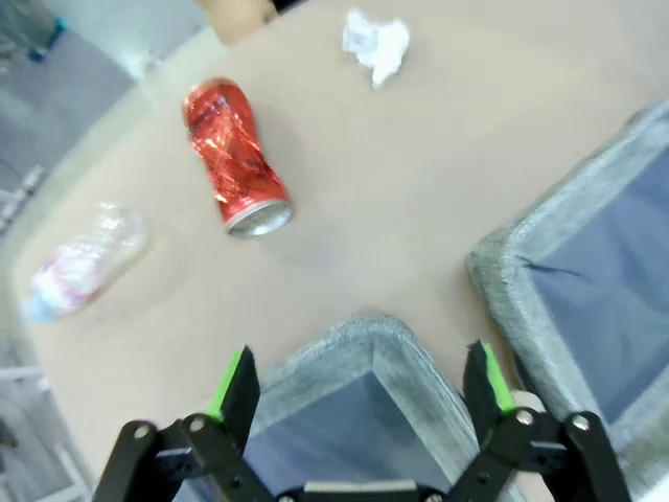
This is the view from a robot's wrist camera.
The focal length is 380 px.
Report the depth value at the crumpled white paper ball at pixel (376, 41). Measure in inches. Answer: 11.6 inches.
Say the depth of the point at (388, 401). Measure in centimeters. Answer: 26.6 centimeters.
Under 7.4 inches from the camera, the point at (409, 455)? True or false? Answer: False.
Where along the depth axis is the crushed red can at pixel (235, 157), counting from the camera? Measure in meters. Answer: 0.266 meters.
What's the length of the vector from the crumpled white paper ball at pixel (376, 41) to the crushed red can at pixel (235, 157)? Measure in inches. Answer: 6.4 inches.
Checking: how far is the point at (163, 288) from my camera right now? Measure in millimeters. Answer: 313 millimeters.
